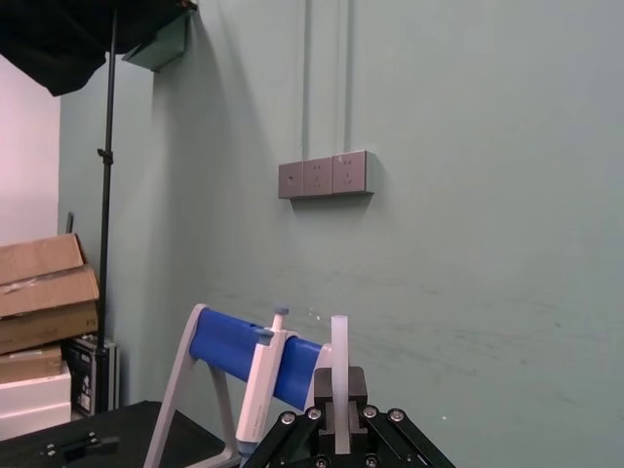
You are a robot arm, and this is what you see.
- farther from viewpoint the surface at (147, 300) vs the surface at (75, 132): the surface at (75, 132)
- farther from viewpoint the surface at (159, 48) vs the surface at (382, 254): the surface at (159, 48)
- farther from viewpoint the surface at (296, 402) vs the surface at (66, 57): the surface at (66, 57)
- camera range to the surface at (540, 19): 625 mm
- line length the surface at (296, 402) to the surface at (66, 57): 1228 mm
